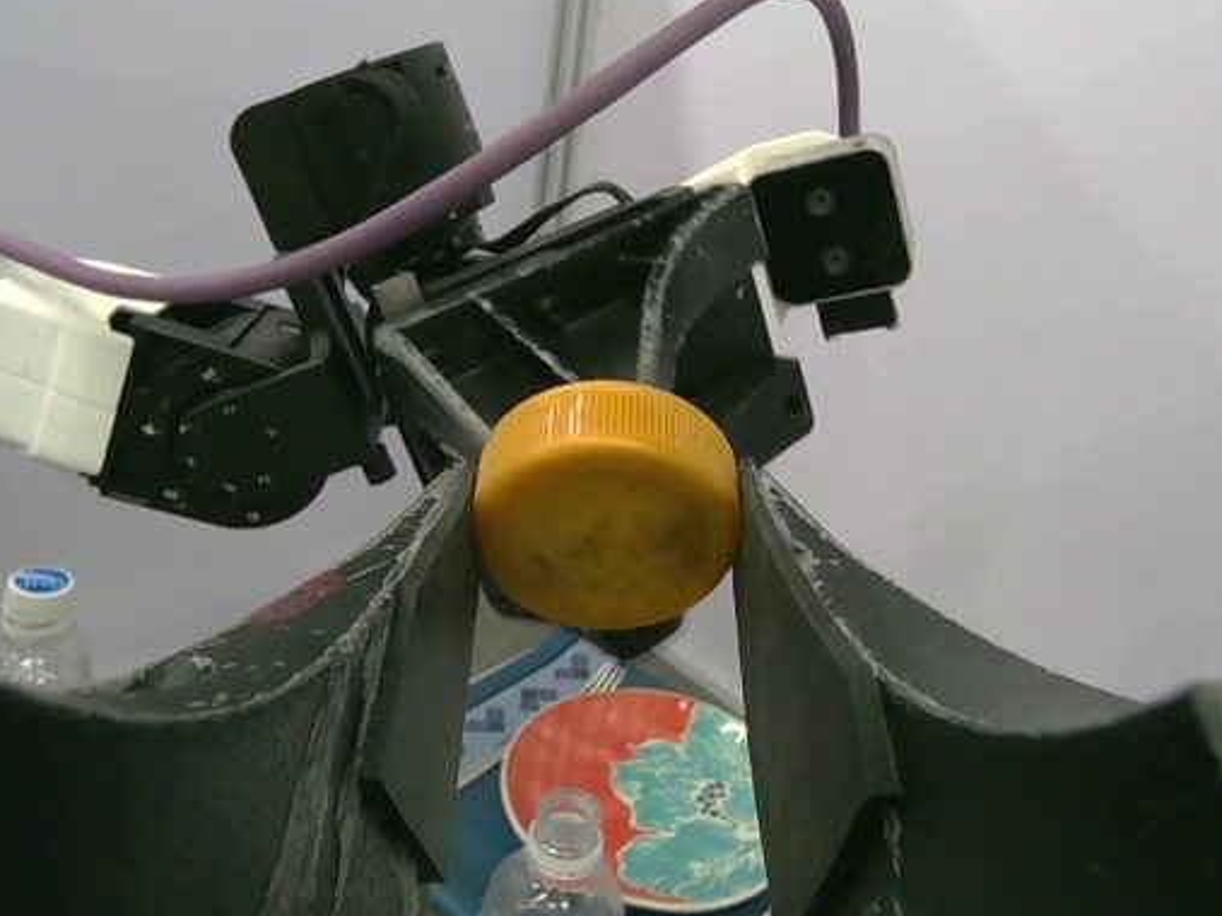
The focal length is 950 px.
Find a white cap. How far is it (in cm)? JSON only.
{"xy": [39, 591], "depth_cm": 47.1}
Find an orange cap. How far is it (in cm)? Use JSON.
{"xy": [606, 478], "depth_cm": 12.8}
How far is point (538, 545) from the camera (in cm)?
13.4
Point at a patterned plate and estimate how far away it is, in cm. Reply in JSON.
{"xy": [661, 755], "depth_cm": 72.3}
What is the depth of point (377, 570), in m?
0.10
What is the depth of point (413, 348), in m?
0.21
